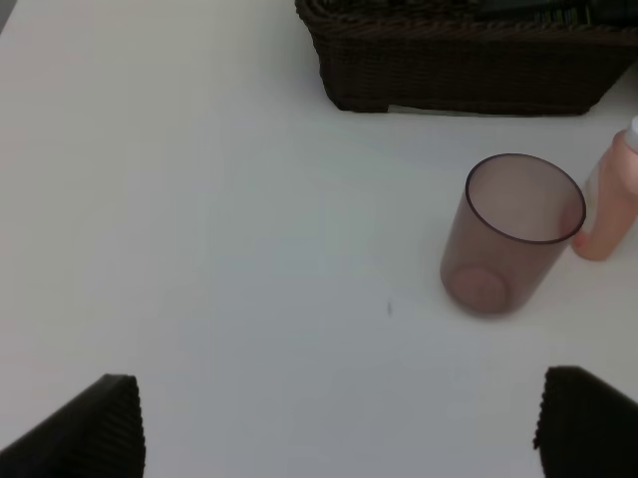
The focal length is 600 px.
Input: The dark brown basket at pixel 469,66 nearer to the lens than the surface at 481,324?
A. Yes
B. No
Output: B.
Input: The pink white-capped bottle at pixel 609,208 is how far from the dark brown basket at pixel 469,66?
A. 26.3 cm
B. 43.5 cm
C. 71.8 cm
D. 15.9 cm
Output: D.
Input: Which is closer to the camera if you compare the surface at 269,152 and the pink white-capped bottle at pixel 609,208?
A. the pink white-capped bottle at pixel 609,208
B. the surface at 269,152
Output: A.
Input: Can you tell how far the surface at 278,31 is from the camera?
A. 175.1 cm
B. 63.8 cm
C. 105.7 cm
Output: B.
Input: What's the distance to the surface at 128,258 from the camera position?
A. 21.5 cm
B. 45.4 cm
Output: B.
